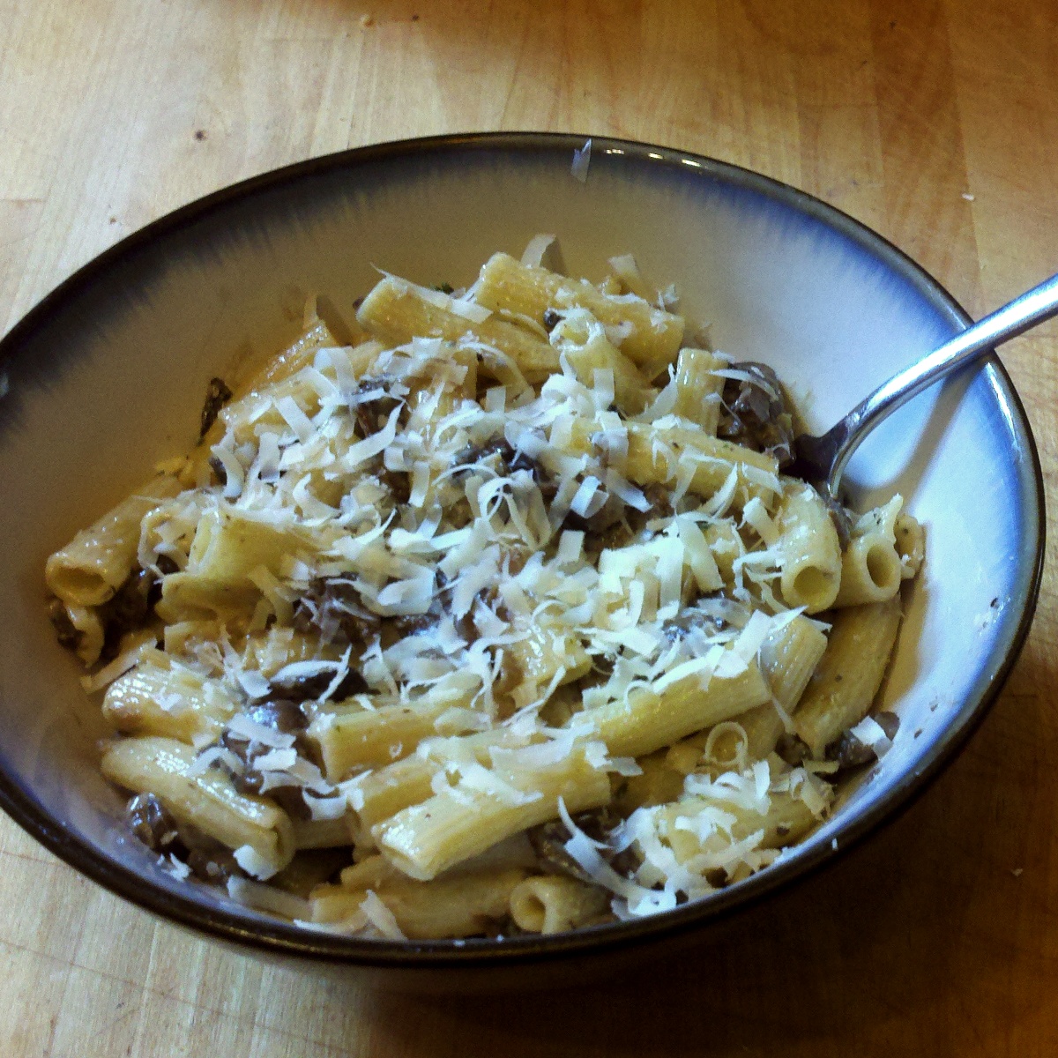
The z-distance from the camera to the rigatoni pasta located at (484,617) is 23.2 cm.
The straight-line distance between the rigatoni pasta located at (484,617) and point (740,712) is 4.6 cm.
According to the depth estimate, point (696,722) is 22.7 cm from the camera.
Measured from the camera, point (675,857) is 20.9 cm away.
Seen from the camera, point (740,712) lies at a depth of 22.9 cm.
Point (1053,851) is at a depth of 23.8 cm.
